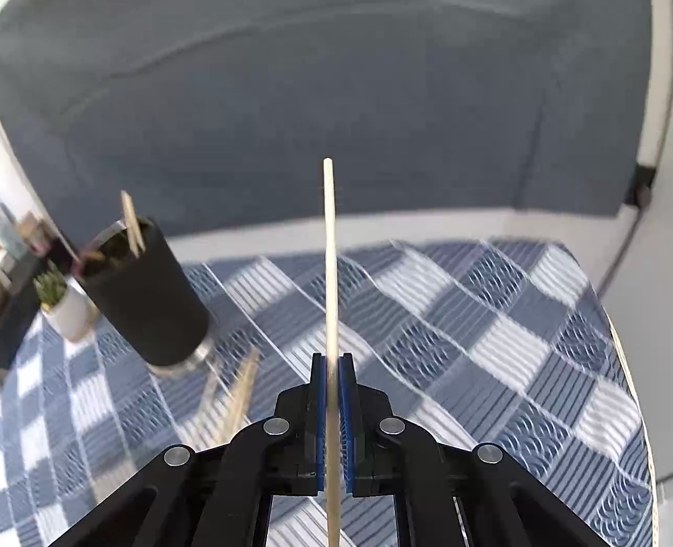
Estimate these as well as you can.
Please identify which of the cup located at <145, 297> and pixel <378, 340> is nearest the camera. From the camera's viewpoint, the closer of the cup located at <145, 297> and pixel <378, 340> is the cup located at <145, 297>.
